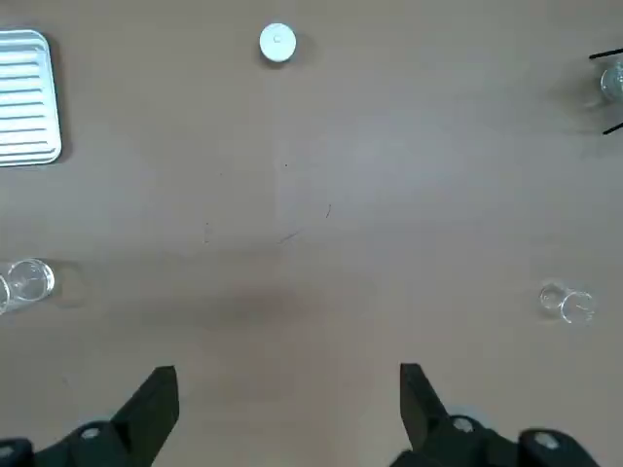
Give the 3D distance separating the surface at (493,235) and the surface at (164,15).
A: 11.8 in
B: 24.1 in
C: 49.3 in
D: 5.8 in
B
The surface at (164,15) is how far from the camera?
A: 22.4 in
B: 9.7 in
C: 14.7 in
A
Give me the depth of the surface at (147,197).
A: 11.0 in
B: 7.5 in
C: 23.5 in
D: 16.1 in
C
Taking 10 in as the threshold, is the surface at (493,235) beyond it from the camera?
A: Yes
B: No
A
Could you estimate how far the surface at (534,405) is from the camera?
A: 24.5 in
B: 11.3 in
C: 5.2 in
A
